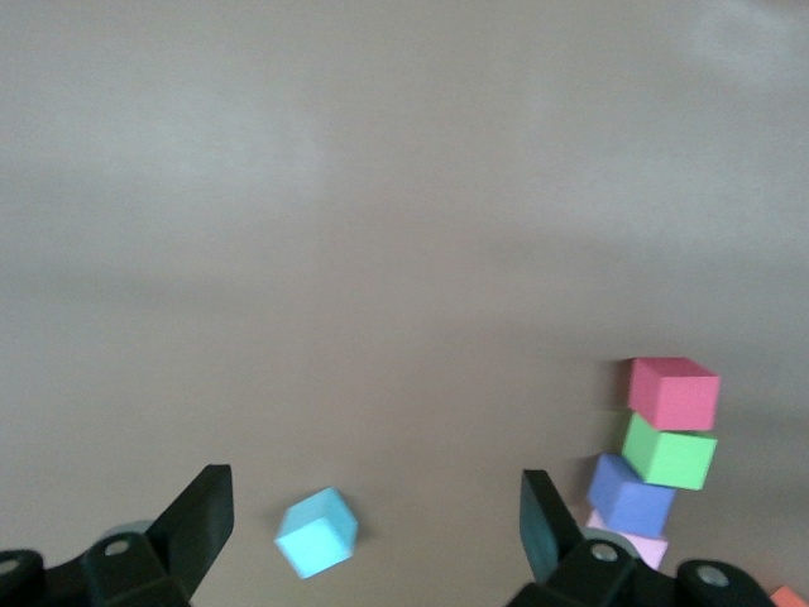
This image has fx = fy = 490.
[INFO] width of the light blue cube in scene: 0.09 meters
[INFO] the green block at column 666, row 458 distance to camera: 0.51 meters
